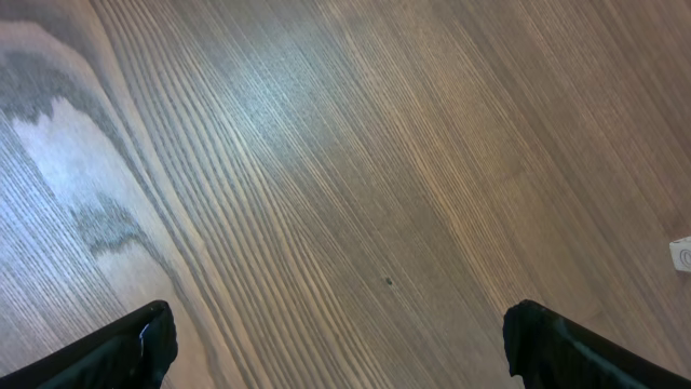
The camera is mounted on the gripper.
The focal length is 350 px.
Prompt: Checking: how far is pixel (320, 96) from my camera right now?
Response: Around 319 millimeters

Prompt: Is pixel (620, 364) located more distant from the camera compared to pixel (25, 206)? Return a boolean.
Response: False

Prompt: Find the distance between pixel (168, 235) and the camera.
Response: Around 290 millimeters

